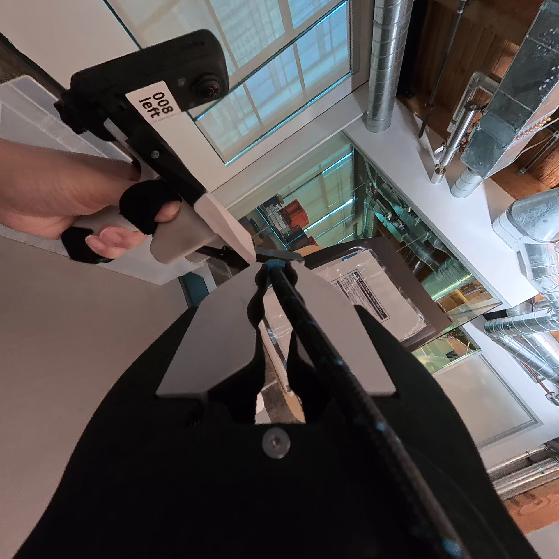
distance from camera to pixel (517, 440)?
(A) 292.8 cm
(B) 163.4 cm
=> (A) 292.8 cm
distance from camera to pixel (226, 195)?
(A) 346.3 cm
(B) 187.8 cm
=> (A) 346.3 cm
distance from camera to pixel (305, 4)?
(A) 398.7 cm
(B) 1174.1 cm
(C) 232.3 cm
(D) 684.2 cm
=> (C) 232.3 cm
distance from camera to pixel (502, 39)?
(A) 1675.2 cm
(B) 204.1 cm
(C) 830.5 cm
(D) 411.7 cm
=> (B) 204.1 cm
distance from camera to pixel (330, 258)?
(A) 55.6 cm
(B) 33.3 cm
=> (A) 55.6 cm
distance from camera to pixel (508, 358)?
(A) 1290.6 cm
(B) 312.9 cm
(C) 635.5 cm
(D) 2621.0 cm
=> (B) 312.9 cm
